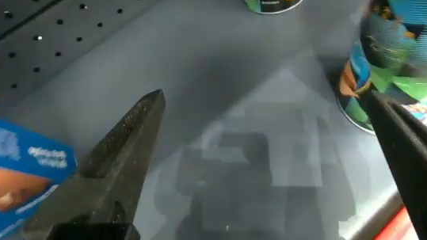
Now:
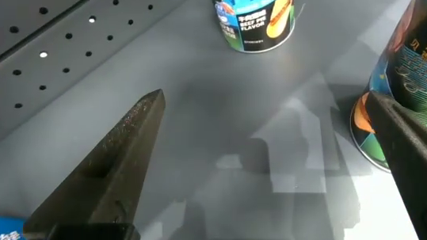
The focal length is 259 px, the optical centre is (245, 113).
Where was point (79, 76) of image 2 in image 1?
[110, 30]
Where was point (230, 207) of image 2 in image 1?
[244, 139]
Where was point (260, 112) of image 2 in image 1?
[273, 63]
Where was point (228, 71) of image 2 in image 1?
[245, 29]
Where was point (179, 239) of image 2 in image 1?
[200, 163]
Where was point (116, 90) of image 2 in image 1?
[143, 43]
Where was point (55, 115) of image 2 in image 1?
[89, 63]
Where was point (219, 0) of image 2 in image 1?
out of view
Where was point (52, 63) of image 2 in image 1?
[88, 16]
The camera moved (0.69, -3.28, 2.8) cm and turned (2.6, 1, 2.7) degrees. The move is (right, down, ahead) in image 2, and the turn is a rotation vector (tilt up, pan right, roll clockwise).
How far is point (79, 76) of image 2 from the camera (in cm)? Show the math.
Same point in image 1: (110, 30)
Lens distortion: small
Without the rotation = (110, 30) rotated by (-2.6, -1, -2.7) degrees = (102, 49)
Parallax in y = 49 − 76 = -27 px
Pixels from centre = 49 − 113 = -64 px
Depth = (focal length × move down − pixels from centre × move ahead) ÷ parallax = (259 × (-3.28) − (-64) × 2.8) ÷ (-27) = (-849.52 − (-179.2)) ÷ (-27) = -670.32 ÷ (-27) = 24.8 cm
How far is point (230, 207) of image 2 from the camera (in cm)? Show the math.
Same point in image 1: (244, 139)
Lens distortion: small
Without the rotation = (244, 139) rotated by (-2.6, -1, -2.7) degrees = (241, 151)
Parallax in y = 151 − 207 = -56 px
Pixels from centre = 151 − 113 = 38 px
Depth = (focal length × move down − pixels from centre × move ahead) ÷ parallax = (259 × (-3.28) − 38 × 2.8) ÷ (-56) = (-849.52 − 106.4) ÷ (-56) = -955.92 ÷ (-56) = 17.1 cm
